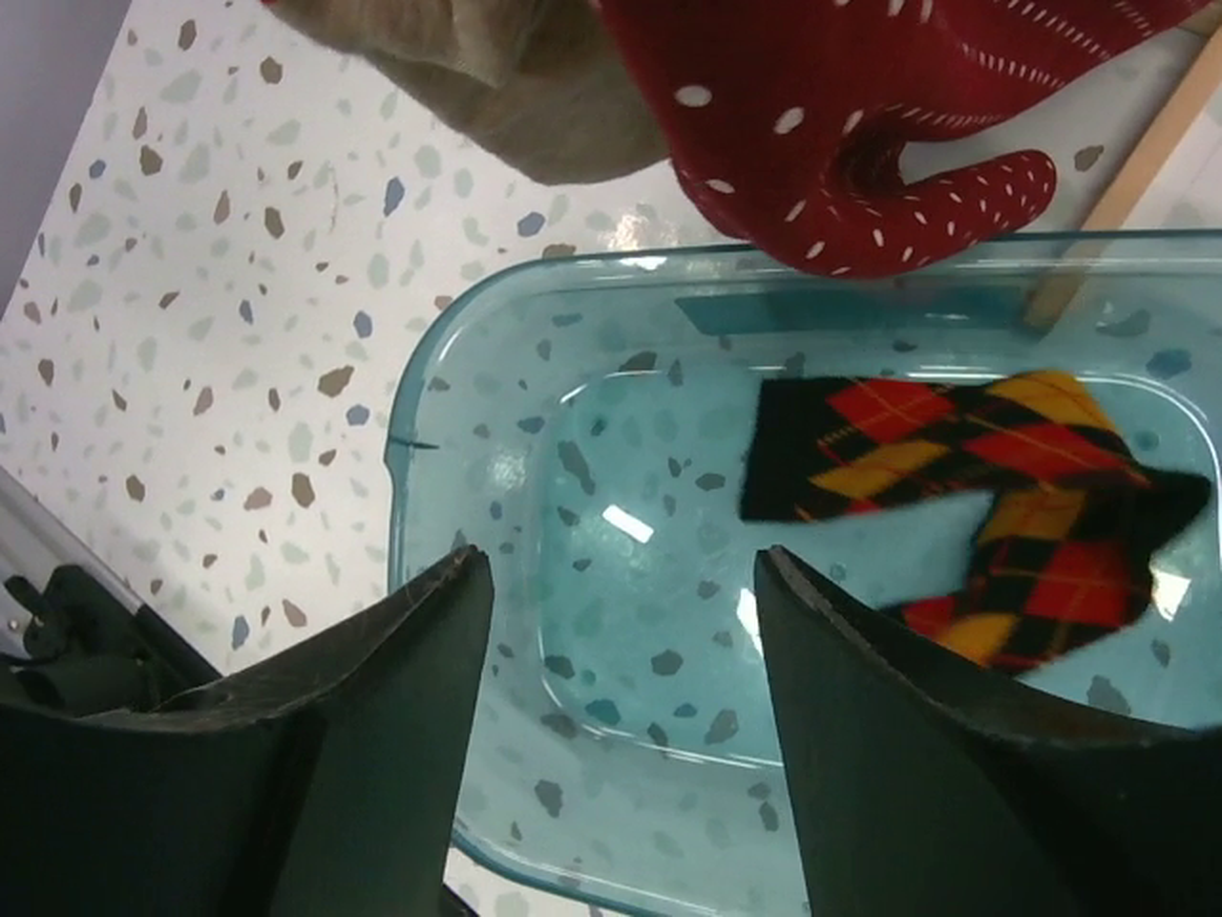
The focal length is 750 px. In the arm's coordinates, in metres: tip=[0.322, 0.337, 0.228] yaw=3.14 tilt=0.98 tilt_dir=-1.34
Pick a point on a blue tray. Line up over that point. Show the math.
Blue tray: at (575, 405)
Going straight down, the gripper lands at: (775, 537)
Offset right in the image ≈ -0.100 m
Offset up in the image ≈ 0.066 m
Image right, in the arm's axes = (cos(yaw), sin(yaw)) = (cos(3.14), sin(3.14)) = (-1.000, 0.002)
Image up, in the arm's axes = (-sin(yaw), cos(yaw)) = (-0.002, -1.000)
Move = offset right × image right + offset up × image up = -0.100 × (-1.000, 0.002) + 0.066 × (-0.002, -1.000) = (0.100, -0.066) m
Target = tip + move = (0.322, 0.337) + (0.100, -0.066) = (0.422, 0.271) m
Distance to move = √(0.100² + (-0.066)²) = 0.120 m
Lined up before the move (within 0.02 m)? 0.120 ≥ 0.02, so no
